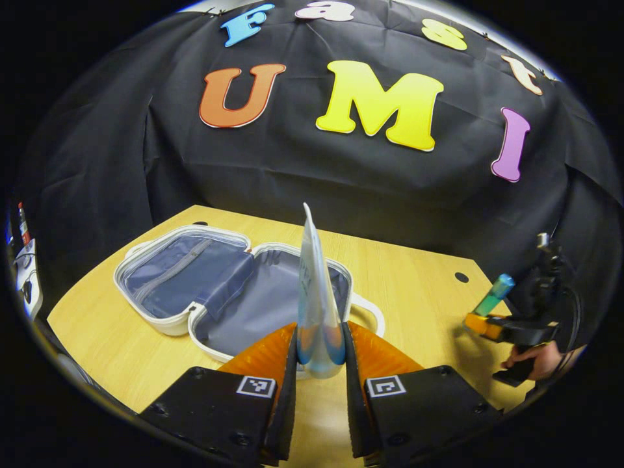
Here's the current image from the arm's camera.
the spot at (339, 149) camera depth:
53 centimetres
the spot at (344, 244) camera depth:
62 centimetres
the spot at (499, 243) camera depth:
53 centimetres
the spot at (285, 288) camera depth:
40 centimetres
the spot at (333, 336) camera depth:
10 centimetres
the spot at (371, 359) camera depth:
9 centimetres
